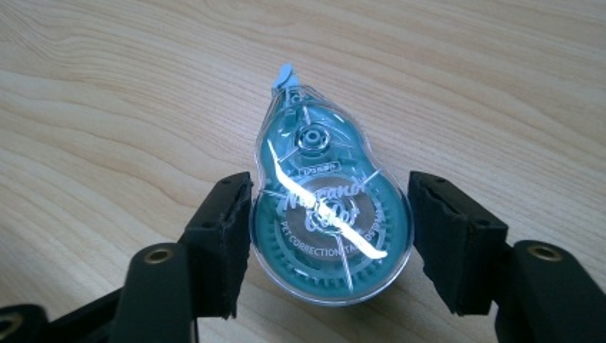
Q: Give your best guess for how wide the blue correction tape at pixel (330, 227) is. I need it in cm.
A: The span of the blue correction tape at pixel (330, 227) from edge to edge is 4.0 cm.
